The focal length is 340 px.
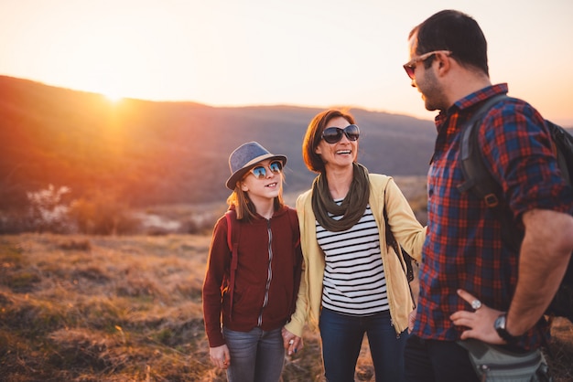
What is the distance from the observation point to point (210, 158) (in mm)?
50625

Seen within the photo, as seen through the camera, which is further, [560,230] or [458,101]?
[458,101]

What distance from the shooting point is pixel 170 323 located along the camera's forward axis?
489 cm

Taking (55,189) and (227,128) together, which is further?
(227,128)

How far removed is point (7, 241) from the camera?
9430mm

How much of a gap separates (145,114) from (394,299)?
226 feet

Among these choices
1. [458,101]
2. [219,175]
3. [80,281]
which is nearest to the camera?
[458,101]

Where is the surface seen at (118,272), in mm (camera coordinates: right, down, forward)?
(-3509, 1711, 7203)

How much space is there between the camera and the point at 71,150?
36000 millimetres

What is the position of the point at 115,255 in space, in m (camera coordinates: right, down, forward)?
(-4.36, 1.65, 8.80)

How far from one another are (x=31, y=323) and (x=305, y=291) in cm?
425

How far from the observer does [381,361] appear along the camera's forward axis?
7.64 ft

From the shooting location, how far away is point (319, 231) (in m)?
2.45

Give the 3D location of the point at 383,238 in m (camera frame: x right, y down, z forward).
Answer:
(0.66, 0.32, 2.33)

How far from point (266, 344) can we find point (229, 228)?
0.91 meters

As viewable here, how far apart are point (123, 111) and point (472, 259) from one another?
6701 cm

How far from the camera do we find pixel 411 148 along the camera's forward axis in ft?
210

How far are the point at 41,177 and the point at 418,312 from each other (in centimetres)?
3394

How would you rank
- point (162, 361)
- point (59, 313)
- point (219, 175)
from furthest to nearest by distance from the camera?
point (219, 175)
point (59, 313)
point (162, 361)

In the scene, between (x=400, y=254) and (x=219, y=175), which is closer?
(x=400, y=254)

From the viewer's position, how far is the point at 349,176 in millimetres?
2512

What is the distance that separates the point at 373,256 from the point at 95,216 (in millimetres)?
19753

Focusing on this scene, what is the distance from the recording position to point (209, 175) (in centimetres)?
4416
